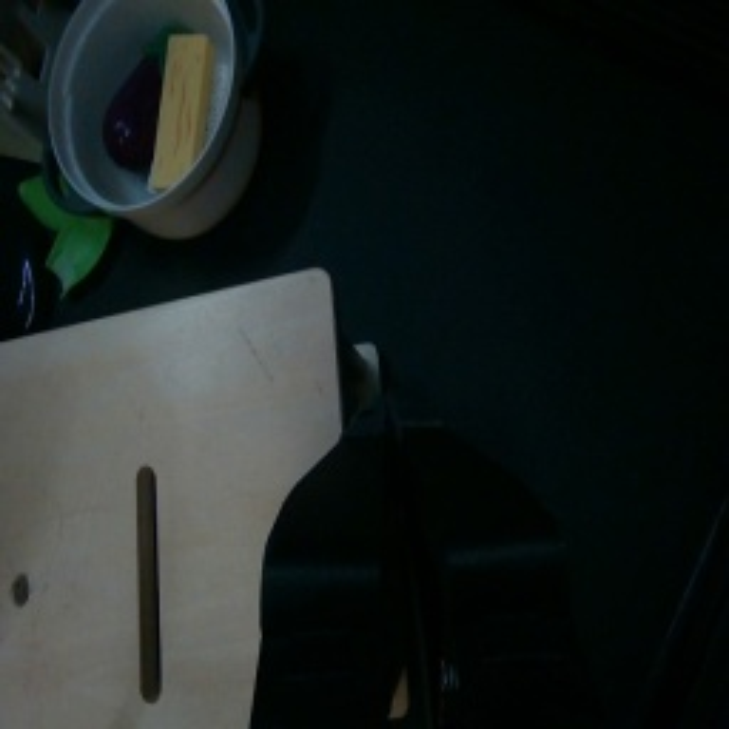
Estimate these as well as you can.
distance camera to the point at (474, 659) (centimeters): 6.9
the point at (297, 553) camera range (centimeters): 7.3
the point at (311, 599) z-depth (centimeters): 7.1
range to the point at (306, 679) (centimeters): 6.7
